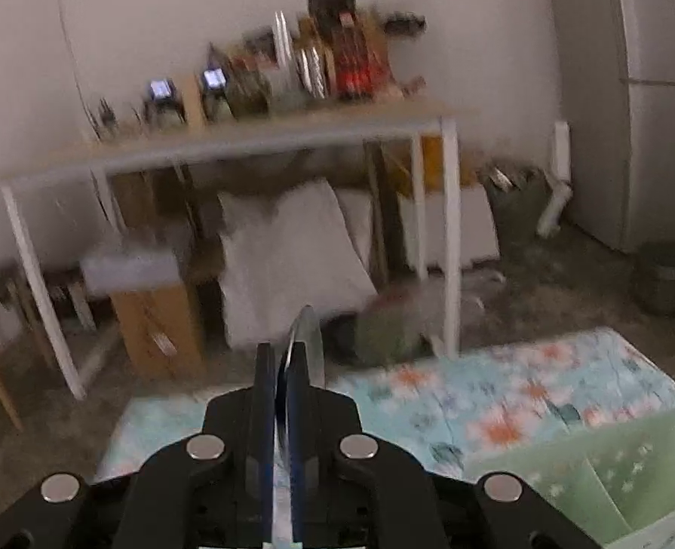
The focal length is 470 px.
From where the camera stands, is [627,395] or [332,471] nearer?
[332,471]

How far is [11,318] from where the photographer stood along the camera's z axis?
61.28 inches

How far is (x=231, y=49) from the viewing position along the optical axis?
1.722 meters

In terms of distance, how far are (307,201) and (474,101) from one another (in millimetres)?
1089

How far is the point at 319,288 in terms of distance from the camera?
152.1 centimetres

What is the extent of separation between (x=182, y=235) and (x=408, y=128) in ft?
2.517

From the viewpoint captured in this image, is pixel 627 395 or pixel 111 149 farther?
pixel 111 149

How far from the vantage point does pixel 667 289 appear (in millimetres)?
1266

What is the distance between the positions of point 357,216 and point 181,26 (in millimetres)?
1329

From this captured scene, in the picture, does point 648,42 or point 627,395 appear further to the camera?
point 648,42

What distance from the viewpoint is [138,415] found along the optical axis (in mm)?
450

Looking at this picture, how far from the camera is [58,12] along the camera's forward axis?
184.6 cm

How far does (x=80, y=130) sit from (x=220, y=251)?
4.577ft

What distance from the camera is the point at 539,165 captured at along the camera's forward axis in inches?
84.28

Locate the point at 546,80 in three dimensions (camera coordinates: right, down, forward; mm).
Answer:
(1060, -926, 1985)

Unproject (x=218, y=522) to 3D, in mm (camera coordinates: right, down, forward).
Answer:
(-18, 40, 65)

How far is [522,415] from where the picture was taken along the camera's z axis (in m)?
0.374
